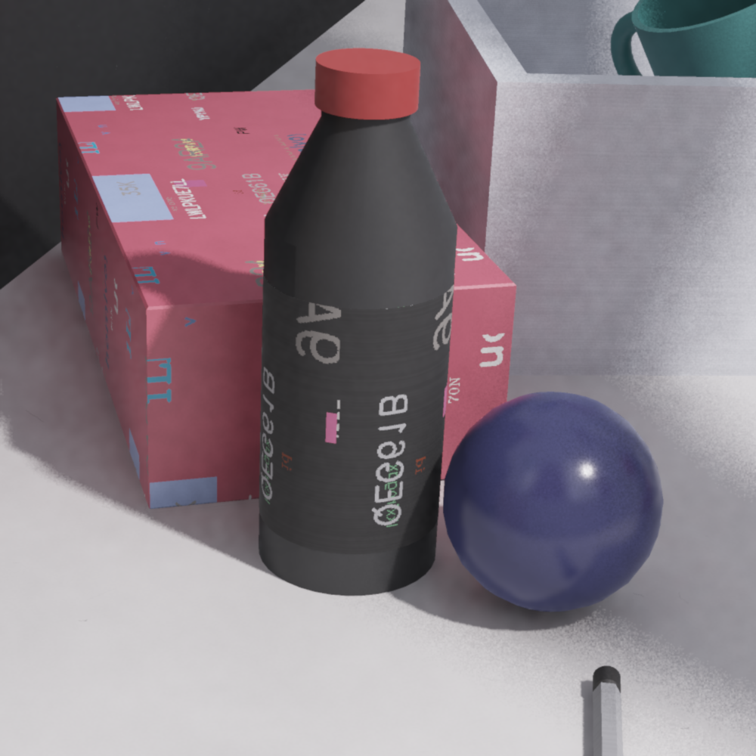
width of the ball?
Approx. 6.5cm
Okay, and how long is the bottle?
Approx. 16.6cm
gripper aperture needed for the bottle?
Approx. 5.6cm
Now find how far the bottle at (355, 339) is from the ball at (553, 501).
Approx. 7.3cm
